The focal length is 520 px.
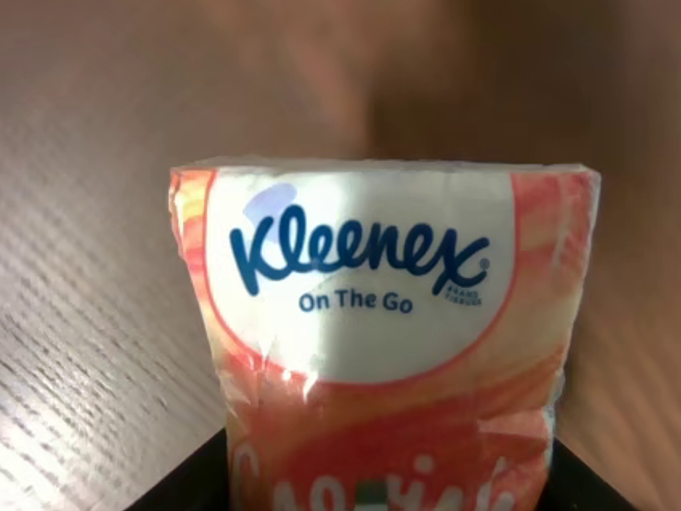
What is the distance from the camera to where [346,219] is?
6.1 centimetres

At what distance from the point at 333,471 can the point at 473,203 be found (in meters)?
0.037

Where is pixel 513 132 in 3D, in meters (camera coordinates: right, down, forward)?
(0.062, -0.044, 0.183)

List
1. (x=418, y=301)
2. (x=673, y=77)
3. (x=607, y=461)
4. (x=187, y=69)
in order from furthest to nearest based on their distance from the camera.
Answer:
(x=607, y=461) → (x=673, y=77) → (x=187, y=69) → (x=418, y=301)

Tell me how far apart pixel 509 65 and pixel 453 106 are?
1.00 inches

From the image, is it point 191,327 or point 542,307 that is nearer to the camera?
point 542,307

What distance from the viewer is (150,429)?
0.588 feet

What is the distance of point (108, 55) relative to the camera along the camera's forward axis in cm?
15.8

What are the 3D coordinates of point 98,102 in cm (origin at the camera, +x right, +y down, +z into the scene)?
(-7.1, -4.5, 15.9)

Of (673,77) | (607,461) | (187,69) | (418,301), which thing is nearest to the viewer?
(418,301)

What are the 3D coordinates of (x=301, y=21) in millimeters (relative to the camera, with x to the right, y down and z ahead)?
(-12, -73, 165)

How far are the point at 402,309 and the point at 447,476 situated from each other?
2.2 cm

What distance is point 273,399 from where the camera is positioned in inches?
2.61

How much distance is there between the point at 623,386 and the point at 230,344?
0.653 ft

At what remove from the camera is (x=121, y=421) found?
0.177 meters

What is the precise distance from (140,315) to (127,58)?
79 millimetres

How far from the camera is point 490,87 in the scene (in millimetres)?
179

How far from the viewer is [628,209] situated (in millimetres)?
196

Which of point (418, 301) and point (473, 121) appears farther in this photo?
point (473, 121)

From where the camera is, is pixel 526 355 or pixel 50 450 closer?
pixel 526 355

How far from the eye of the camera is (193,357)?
17.8cm

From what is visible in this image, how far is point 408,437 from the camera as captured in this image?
63 mm

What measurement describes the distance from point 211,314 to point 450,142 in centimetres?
13.2
